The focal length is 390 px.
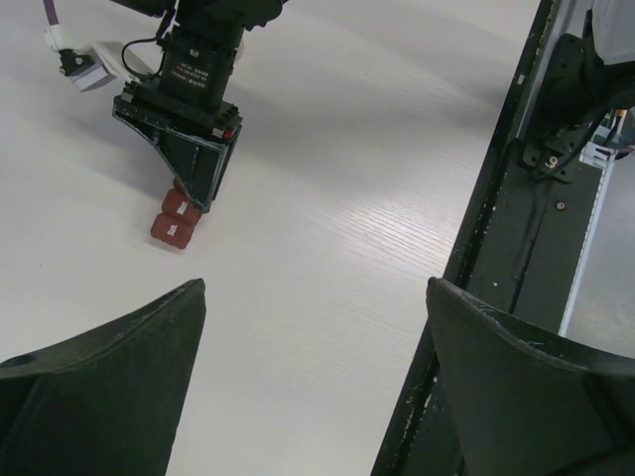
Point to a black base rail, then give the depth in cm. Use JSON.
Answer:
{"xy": [516, 228], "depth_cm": 46.3}

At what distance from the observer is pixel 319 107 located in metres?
0.47

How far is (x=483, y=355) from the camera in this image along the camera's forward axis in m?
0.09

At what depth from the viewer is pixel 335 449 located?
1.331ft

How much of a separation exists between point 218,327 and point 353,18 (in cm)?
41.6

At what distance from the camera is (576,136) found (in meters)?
0.48

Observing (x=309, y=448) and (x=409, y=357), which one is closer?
(x=309, y=448)

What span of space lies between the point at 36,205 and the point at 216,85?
25.5 centimetres

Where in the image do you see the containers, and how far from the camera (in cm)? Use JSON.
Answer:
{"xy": [177, 219], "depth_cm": 41.5}

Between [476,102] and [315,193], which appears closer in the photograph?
[315,193]

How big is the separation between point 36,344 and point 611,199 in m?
0.68

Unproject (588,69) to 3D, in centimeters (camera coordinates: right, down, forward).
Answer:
(28.1, -17.9, 40.2)

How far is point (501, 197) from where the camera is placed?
46.9cm

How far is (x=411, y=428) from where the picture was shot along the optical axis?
1.371 feet

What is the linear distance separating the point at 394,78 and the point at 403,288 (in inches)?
10.27

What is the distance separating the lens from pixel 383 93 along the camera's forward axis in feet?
1.57

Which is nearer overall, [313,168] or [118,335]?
[118,335]

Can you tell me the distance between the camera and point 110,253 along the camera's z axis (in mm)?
420

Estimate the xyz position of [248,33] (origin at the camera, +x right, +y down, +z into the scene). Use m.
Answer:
(-0.090, -0.258, 0.477)
